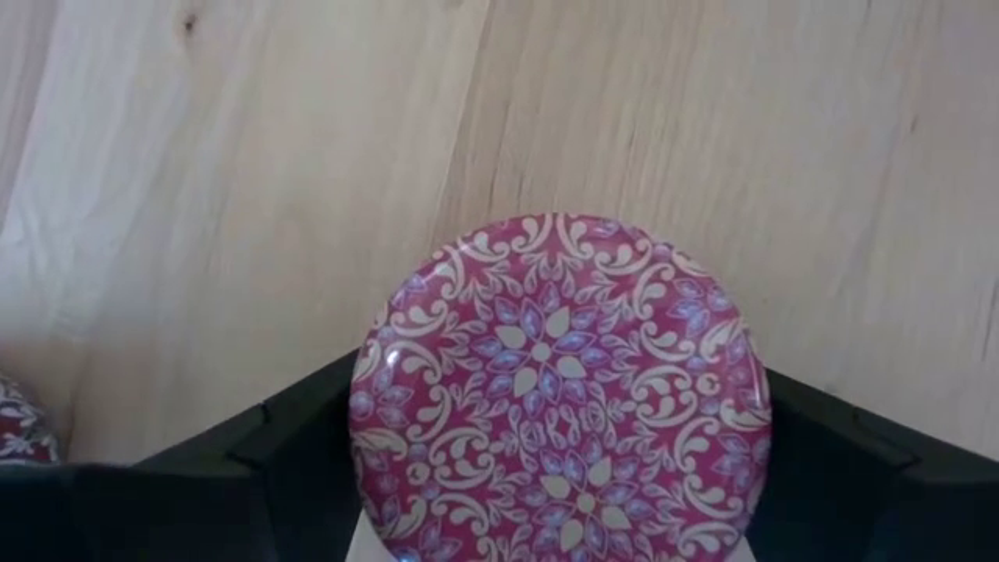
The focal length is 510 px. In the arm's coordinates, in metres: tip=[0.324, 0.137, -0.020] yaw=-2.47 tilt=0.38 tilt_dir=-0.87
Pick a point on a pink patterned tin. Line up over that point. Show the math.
Pink patterned tin: pixel (561, 383)
Where the gripper would land: (546, 364)
Offset right in the picture ≈ 0.000 m
Offset up in the picture ≈ 0.001 m
Picture right, in the arm's axes = (cos(yaw), sin(yaw)) = (cos(-2.47), sin(-2.47)) = (-0.783, -0.622)
Picture up, in the arm's axes = (-sin(yaw), cos(yaw)) = (0.622, -0.783)
Move = offset right × picture right + offset up × picture up = 0.000 × (-0.783, -0.622) + 0.001 × (0.622, -0.783) = (0.001, -0.001) m
Target = tip + move = (0.324, 0.137) + (0.001, -0.001) = (0.325, 0.136) m
Length of the move = √(0.001² + (-0.001)²) = 0.001 m
Lined up already (within 0.02 m)? 0.001 < 0.02, so yes
